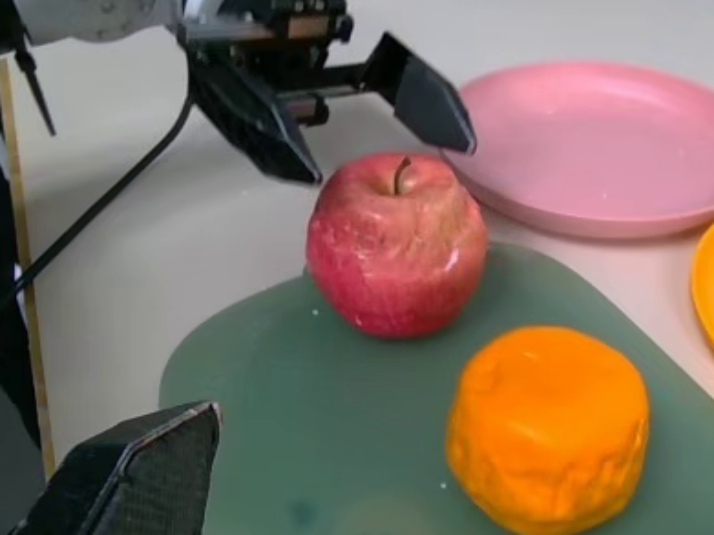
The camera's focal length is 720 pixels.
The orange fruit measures 6.5 cm across.
